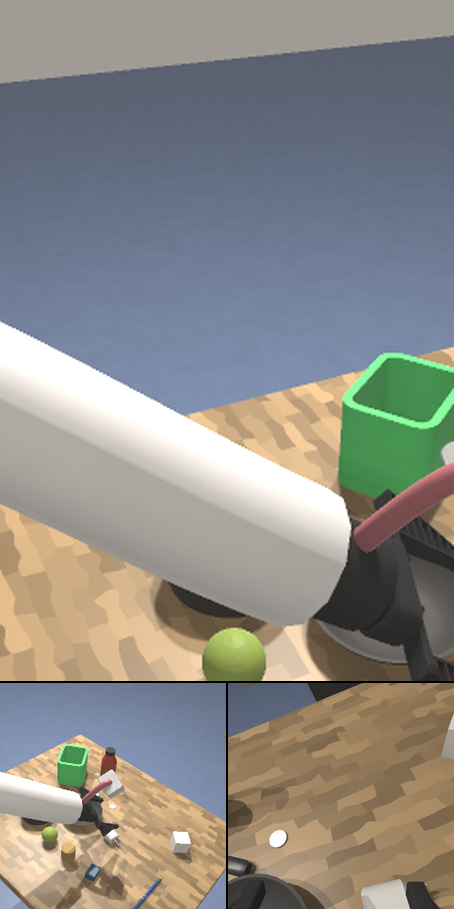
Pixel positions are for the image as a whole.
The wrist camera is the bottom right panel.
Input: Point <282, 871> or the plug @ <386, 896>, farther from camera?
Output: point <282, 871>
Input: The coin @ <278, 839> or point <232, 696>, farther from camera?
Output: point <232, 696>
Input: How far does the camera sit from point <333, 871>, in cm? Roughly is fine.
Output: 21 cm
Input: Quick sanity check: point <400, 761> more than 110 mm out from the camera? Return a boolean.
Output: true
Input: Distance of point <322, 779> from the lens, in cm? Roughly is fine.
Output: 27 cm
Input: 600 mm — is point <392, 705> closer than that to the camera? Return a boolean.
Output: true
